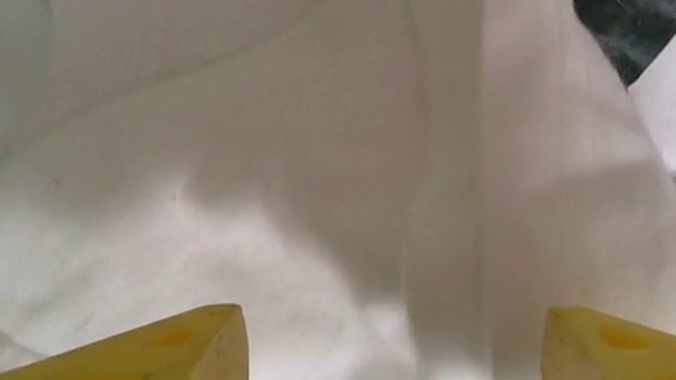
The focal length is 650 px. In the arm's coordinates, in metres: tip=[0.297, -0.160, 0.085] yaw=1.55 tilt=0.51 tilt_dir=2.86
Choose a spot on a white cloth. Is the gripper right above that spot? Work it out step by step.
White cloth: at (408, 172)
Going straight down, the gripper lands at: (350, 244)
Offset right in the picture ≈ 0.016 m
Offset up in the picture ≈ 0.018 m
Picture right, in the arm's axes = (cos(yaw), sin(yaw)) = (cos(1.55), sin(1.55)) = (0.021, 1.000)
Picture up, in the arm's axes = (-sin(yaw), cos(yaw)) = (-1.000, 0.021)
Move = offset right · picture right + offset up · picture up = 0.016 · (0.021, 1.000) + 0.018 · (-1.000, 0.021) = (-0.018, 0.016) m
Goal = tip + move = (0.297, -0.160) + (-0.018, 0.016) = (0.279, -0.144) m
Length of the move = √((-0.018)² + 0.016²) = 0.024 m
Lined up (within 0.02 m)? 0.024 ≥ 0.02, so no
